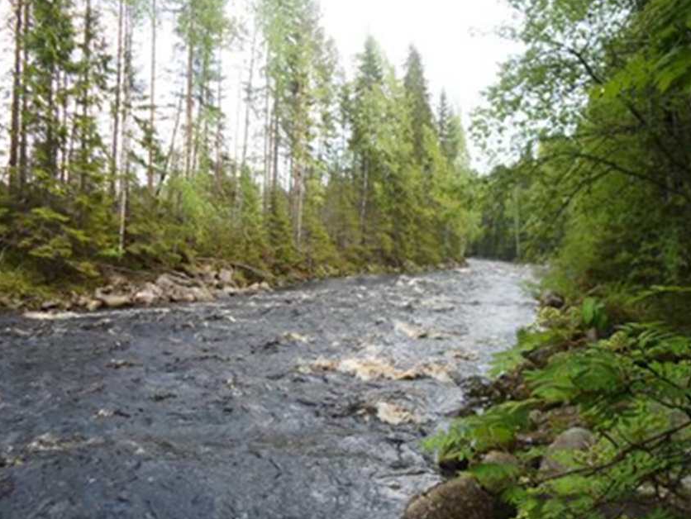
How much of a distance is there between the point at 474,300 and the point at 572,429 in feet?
39.4

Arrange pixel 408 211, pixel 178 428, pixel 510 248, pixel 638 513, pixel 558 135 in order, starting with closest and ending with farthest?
pixel 638 513 < pixel 178 428 < pixel 558 135 < pixel 408 211 < pixel 510 248

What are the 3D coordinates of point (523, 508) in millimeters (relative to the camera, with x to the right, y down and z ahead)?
(650, 909, 1936)

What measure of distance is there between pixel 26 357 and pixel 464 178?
6701 mm

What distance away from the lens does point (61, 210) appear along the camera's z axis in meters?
14.7

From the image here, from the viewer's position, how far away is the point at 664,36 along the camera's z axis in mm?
1420

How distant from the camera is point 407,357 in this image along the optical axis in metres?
8.38

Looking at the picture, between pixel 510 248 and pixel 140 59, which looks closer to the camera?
pixel 140 59

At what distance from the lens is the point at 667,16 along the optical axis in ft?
4.71

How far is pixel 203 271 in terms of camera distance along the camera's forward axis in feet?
55.6

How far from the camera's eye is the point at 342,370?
7.52m

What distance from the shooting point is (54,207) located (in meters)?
14.6

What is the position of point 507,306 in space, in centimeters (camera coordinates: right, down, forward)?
(446, 128, 1451)

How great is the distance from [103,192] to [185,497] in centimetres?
1400

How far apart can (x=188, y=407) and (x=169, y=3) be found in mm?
17918

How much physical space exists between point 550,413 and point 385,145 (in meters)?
27.9

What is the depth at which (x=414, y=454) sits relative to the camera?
4.80 m

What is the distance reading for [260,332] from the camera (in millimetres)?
9902

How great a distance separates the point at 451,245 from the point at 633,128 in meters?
33.7

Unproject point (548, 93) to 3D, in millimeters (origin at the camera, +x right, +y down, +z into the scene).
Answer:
(2946, -2405, 7629)

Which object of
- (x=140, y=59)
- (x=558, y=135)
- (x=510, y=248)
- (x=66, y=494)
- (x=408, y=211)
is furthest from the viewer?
(x=510, y=248)

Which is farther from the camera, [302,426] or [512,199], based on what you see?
[512,199]
